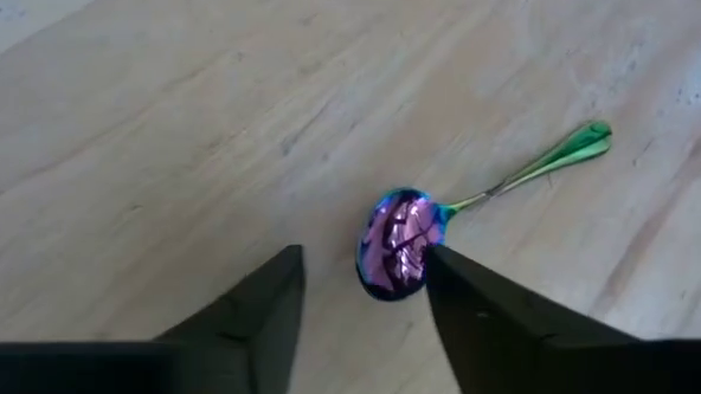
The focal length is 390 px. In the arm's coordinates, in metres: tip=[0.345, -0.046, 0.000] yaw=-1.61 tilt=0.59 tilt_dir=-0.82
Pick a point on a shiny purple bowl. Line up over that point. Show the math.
Shiny purple bowl: pixel (394, 244)
Going straight down, the gripper lands at: (360, 256)
Error right in the picture ≈ 0.004 m
Error up in the picture ≈ 0.004 m
Picture right, in the arm's axes = (cos(yaw), sin(yaw)) = (cos(-1.61), sin(-1.61)) = (-0.039, -0.999)
Picture up, in the arm's axes = (-sin(yaw), cos(yaw)) = (0.999, -0.039)
Move = error right · picture right + error up · picture up = 0.004 · (-0.039, -0.999) + 0.004 · (0.999, -0.039) = (0.004, -0.004) m
Goal = tip + move = (0.345, -0.046) + (0.004, -0.004) = (0.349, -0.050) m
Length of the move = √(0.004² + (-0.004)²) = 0.006 m
Lined up already (within 0.02 m)? 0.006 < 0.02, so yes
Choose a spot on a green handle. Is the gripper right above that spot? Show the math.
Green handle: pixel (547, 166)
Going straight down, the gripper lands at: (360, 256)
Error right in the picture ≈ 0.082 m
Error up in the picture ≈ 0.029 m
Picture right, in the arm's axes = (cos(yaw), sin(yaw)) = (cos(-1.61), sin(-1.61)) = (-0.039, -0.999)
Picture up, in the arm's axes = (-sin(yaw), cos(yaw)) = (0.999, -0.039)
Move = error right · picture right + error up · picture up = 0.082 · (-0.039, -0.999) + 0.029 · (0.999, -0.039) = (0.026, -0.083) m
Goal = tip + move = (0.345, -0.046) + (0.026, -0.083) = (0.371, -0.129) m
Length of the move = √(0.026² + (-0.083)²) = 0.087 m
Lined up (within 0.02 m)? 0.087 ≥ 0.02, so no
